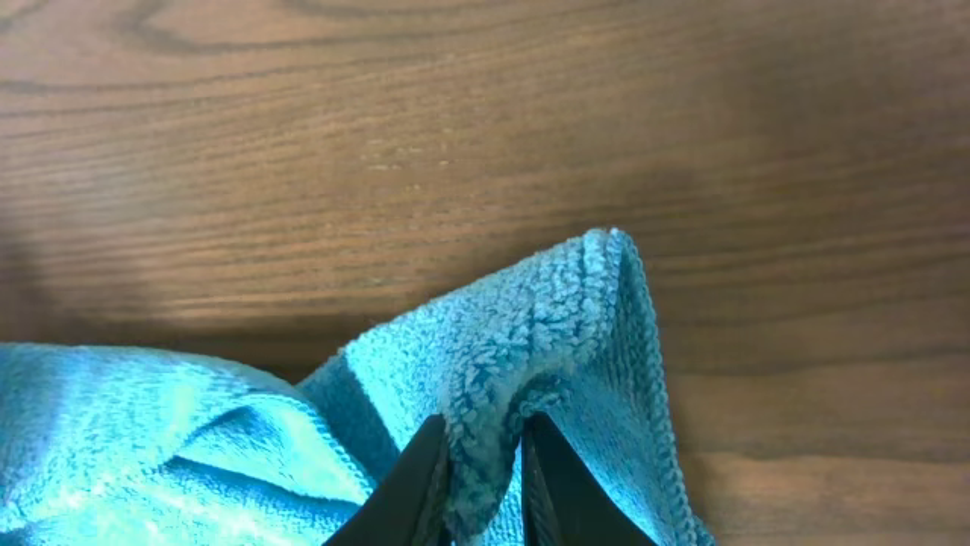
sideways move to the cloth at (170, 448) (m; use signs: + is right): -0.098
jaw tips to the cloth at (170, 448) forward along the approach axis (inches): 1.8
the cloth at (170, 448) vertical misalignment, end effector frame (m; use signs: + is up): -0.044
